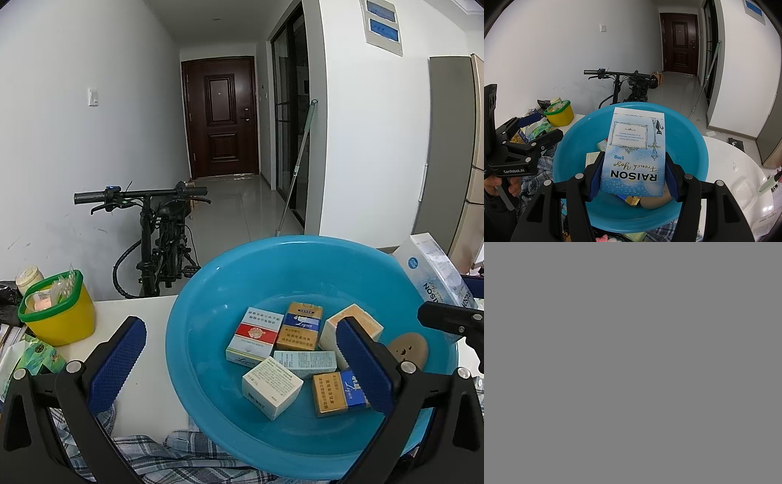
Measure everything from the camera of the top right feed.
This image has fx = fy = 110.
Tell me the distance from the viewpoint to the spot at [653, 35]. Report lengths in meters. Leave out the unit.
2.190
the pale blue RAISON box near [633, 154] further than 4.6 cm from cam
yes
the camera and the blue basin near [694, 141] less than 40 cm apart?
yes
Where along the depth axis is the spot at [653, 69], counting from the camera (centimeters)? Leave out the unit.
269.8
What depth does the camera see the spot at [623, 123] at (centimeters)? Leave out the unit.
11.4
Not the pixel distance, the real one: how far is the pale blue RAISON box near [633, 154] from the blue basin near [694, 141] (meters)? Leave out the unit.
0.187
